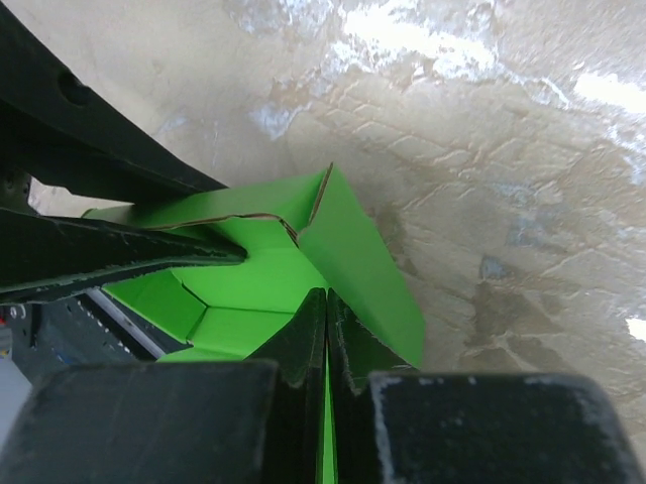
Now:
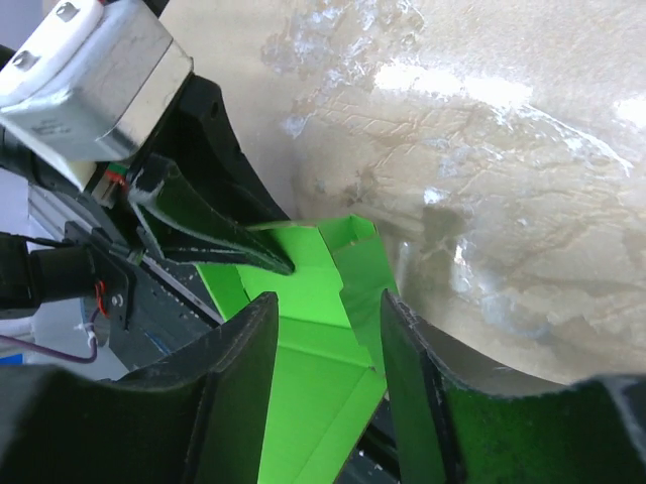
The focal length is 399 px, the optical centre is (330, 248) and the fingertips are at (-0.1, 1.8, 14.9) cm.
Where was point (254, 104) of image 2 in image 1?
[211, 77]
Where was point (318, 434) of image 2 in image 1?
out of view
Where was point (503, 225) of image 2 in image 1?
[610, 337]
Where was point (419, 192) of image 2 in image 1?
[473, 259]
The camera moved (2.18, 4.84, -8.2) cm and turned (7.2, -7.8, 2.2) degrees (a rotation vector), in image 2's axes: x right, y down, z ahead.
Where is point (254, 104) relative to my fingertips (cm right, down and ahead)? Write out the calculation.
Match in image 1: (211, 77)
Lens distortion: small
Corrected for the turn = (211, 77) rotated by (-7.2, 7.8, -2.2) degrees = (267, 141)
Shift in y = 141 - 104 = 37 px
Pixels from centre = 141 - 248 = -107 px
Depth = (focal length * move down - pixels from centre * move ahead) / shift = (399 * 4.84 - (-107) * (-8.2)) / 37 = (1931.16 - 877.4) / 37 = 1053.76 / 37 = 28.5 cm
Right of the camera = (x - centre x) * depth / focal length = (254 - 330) * 28.5 / 399 = -5.4 cm
Down from the camera = (y - centre y) * depth / focal length = (104 - 248) * 28.5 / 399 = -10.3 cm
From the fingertips = (right, down, depth) - fingertips = (-5.4, -10.3, 28.5) - (-0.1, 1.8, 14.9) = (-5.3, -12.1, 13.6) cm
Is that point where the fingertips would close? no
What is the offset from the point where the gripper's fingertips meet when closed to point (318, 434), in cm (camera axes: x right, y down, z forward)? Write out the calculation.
Match in image 1: out of view, so can't triangulate
Estimated depth ~ 19.2 cm
Right of the camera = (x - centre x) * depth / focal length = (318 - 330) * 19.2 / 399 = -0.6 cm
Down from the camera = (y - centre y) * depth / focal length = (434 - 248) * 19.2 / 399 = 9.0 cm
From the fingertips = (right, down, depth) - fingertips = (-0.6, 9.0, 19.2) - (-0.1, 1.8, 14.9) = (-0.5, 7.2, 4.3) cm
Is that point where the fingertips would close? no
